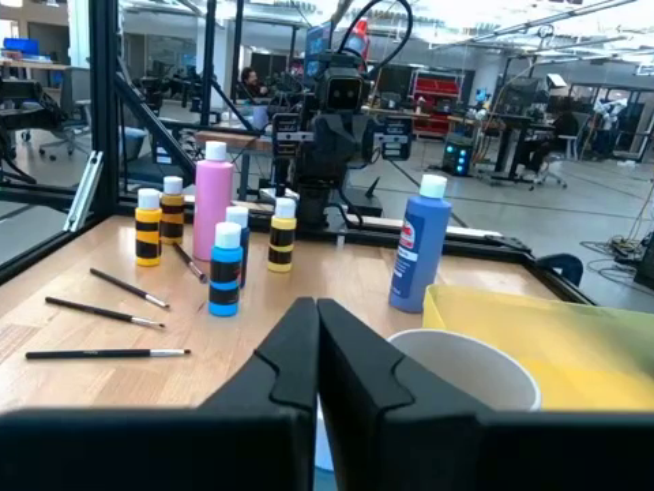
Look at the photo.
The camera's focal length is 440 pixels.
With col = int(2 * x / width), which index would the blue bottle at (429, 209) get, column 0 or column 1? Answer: column 1
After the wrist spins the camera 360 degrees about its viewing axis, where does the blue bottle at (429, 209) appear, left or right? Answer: right
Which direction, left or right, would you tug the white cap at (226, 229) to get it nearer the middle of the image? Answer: right
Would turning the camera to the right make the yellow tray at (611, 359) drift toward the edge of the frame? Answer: no
